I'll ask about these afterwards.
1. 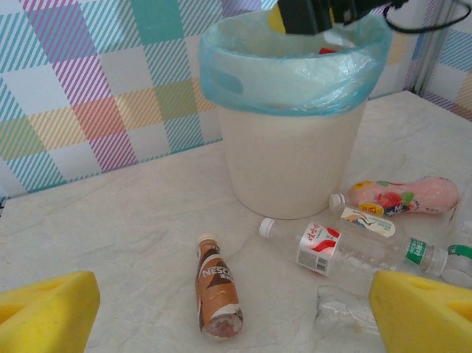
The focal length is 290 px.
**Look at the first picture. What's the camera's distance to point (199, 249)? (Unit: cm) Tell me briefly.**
Looks like 46.8 cm.

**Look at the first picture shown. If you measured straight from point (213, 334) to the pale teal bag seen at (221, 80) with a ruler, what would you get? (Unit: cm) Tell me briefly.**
32.8 cm or so.

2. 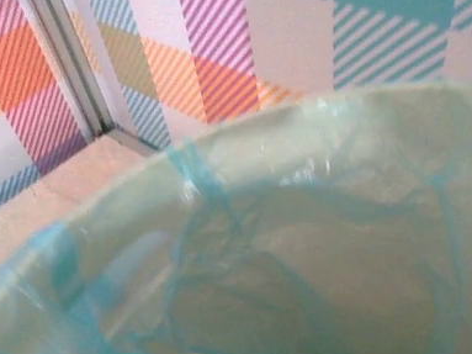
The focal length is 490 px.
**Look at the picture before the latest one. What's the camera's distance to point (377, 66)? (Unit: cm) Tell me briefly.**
35.4 cm or so.

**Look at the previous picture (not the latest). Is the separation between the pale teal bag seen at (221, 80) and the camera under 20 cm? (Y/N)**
N

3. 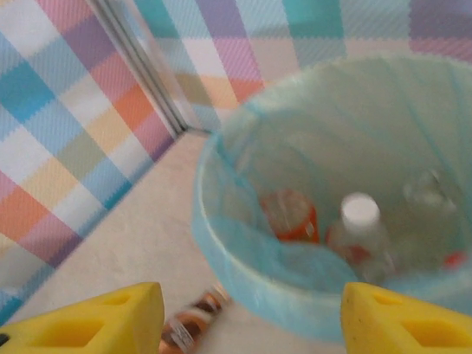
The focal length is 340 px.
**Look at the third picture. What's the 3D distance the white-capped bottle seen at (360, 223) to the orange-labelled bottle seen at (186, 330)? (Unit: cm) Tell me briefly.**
approx 31.4 cm

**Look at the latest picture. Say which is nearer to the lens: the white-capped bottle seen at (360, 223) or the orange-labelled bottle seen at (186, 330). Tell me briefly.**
It looks like the white-capped bottle is nearer.

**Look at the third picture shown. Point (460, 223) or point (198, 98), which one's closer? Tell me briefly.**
I'd say point (460, 223).

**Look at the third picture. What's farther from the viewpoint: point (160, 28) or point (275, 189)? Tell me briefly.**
Point (160, 28) is deeper.

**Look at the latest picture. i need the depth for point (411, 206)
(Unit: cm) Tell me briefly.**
The depth is 36.8 cm.

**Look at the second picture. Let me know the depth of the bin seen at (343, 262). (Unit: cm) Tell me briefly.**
Its depth is about 20.6 cm.

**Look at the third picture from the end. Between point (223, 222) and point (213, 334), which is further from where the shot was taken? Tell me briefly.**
Point (223, 222) is deeper.

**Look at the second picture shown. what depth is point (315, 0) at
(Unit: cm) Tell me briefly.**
Depth: 36.5 cm.

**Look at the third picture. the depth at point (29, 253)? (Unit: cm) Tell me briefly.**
Depth: 74.6 cm.

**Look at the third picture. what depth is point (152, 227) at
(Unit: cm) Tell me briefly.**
It's about 71.6 cm away.

